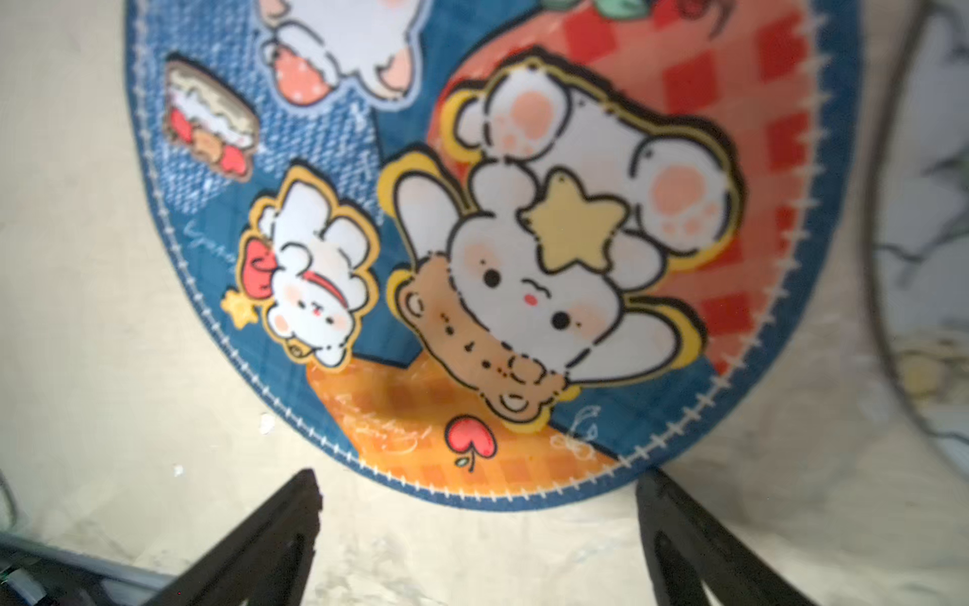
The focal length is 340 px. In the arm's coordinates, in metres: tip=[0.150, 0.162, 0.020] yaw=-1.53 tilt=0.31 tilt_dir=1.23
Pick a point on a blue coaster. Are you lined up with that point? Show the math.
Blue coaster: pixel (471, 235)
Going straight down, the gripper lands at: (492, 460)
Offset right in the image ≈ -0.005 m
Offset up in the image ≈ 0.066 m
Image right, in the arm's axes = (cos(yaw), sin(yaw)) = (cos(-1.53), sin(-1.53)) = (0.041, -0.999)
Image up, in the arm's axes = (-sin(yaw), cos(yaw)) = (0.999, 0.041)
Move = offset right × image right + offset up × image up = -0.005 × (0.041, -0.999) + 0.066 × (0.999, 0.041) = (0.066, 0.008) m
Goal = tip + move = (0.150, 0.162) + (0.066, 0.008) = (0.216, 0.170) m
Length of the move = √(0.066² + 0.008²) = 0.066 m
Lined up (within 0.02 m)? 0.066 ≥ 0.02, so no
